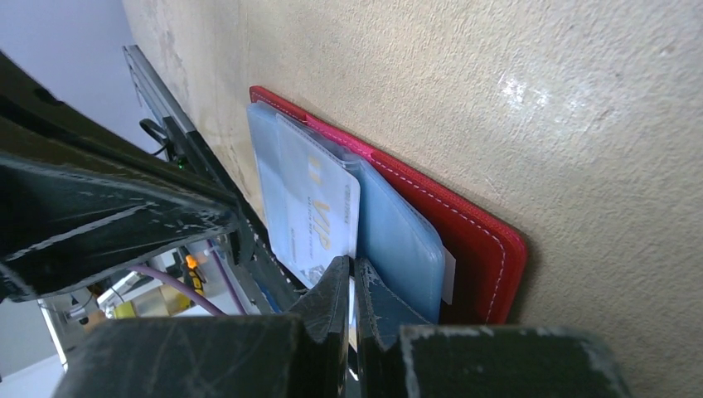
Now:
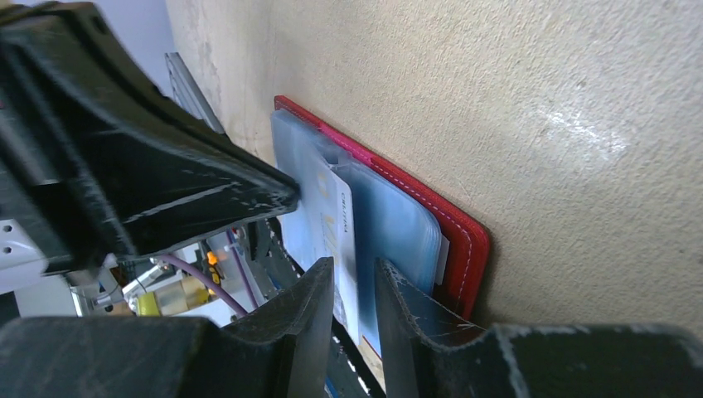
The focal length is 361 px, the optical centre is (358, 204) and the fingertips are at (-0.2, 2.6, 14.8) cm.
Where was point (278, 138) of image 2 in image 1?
[256, 133]
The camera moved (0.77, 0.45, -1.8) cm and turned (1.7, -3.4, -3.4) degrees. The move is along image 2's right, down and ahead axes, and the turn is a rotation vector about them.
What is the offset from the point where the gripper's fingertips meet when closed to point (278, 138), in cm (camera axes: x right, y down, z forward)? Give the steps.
Match in image 1: (256, 133)
Lens distortion: small
Without the rotation = (256, 133) rotated by (-1.7, 3.4, 3.4) degrees = (283, 140)
Parallax in x = 283 - 278 = 5 px, too small to triangulate
Depth by eye ~ 19.9 cm
Right of the camera = (x - centre x) * depth / focal length = (278 - 358) * 19.9 / 361 = -4.4 cm
Down from the camera = (y - centre y) * depth / focal length = (138 - 204) * 19.9 / 361 = -3.6 cm
From the fingertips = (right, down, depth) - fingertips = (-4.4, -3.6, 19.9) - (-0.2, 2.6, 14.8) = (-4.2, -6.2, 5.1) cm
Between the fingers? no
